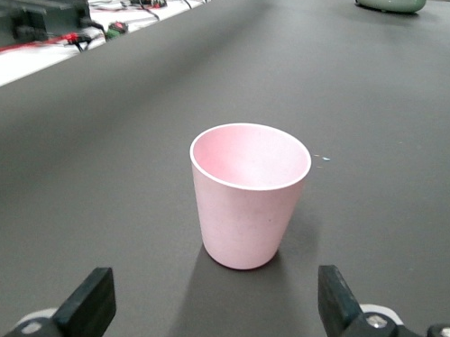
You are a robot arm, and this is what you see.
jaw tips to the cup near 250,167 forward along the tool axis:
9.8 cm
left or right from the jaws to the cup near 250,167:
right
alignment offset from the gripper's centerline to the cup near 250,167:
1.8 cm to the right, 4.7 cm up
